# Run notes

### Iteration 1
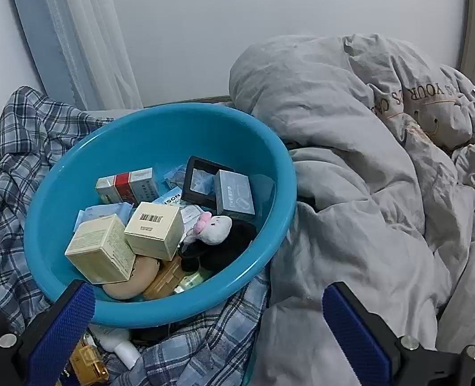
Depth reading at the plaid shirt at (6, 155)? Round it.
15 inches
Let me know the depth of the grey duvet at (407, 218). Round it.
11 inches
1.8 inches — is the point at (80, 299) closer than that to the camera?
No

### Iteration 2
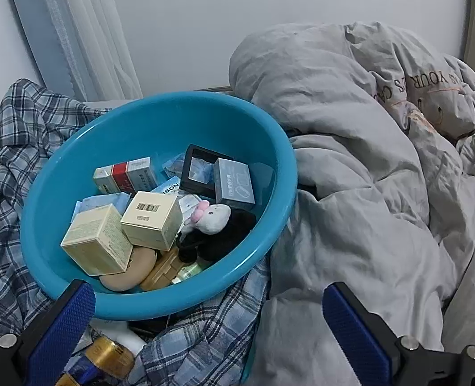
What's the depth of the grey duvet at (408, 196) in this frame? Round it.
11 inches
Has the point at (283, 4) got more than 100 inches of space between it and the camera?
No
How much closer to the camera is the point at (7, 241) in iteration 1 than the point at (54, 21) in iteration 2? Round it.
11 inches
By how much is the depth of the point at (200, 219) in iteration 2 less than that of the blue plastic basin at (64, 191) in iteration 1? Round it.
3 inches
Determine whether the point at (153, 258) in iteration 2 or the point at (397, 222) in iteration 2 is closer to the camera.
The point at (397, 222) in iteration 2
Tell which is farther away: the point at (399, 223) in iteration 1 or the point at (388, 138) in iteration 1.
The point at (388, 138) in iteration 1
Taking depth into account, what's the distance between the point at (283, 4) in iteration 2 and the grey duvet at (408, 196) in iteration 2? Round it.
49 inches
